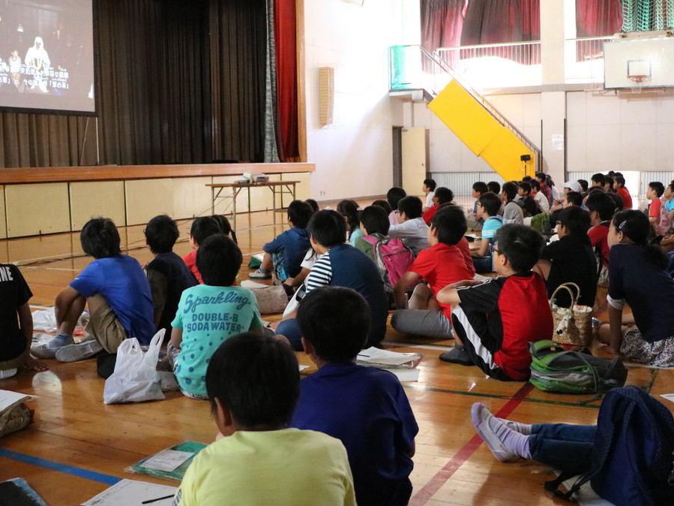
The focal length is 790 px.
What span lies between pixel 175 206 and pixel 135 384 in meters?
8.57

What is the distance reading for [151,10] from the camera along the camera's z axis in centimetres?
1364

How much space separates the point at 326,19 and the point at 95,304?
39.2 ft

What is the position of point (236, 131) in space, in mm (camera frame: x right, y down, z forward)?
(-1826, -2218, 14424)

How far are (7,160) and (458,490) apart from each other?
10.2 metres

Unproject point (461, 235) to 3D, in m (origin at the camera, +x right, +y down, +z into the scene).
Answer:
(0.72, -0.10, 4.57)

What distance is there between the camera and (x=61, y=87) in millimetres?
11283

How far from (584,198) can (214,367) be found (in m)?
8.00

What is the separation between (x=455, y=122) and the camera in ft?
53.4

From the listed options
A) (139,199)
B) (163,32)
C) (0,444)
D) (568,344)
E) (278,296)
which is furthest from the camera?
(163,32)

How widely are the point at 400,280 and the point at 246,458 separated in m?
3.34

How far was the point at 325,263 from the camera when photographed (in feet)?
13.4

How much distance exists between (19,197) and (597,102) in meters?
12.1

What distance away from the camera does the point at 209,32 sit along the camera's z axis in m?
13.7

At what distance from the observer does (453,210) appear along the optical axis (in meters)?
4.57

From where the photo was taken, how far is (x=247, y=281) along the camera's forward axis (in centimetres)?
615

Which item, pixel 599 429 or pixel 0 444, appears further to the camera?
pixel 0 444

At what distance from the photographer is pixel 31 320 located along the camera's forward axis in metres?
3.85

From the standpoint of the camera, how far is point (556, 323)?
4.30 m

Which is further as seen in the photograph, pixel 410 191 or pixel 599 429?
pixel 410 191

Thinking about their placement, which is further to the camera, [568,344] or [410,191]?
[410,191]

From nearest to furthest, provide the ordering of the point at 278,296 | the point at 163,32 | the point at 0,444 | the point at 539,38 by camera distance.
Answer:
the point at 0,444 → the point at 278,296 → the point at 163,32 → the point at 539,38

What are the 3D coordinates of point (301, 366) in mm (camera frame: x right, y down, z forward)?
(-180, 581, 4079)
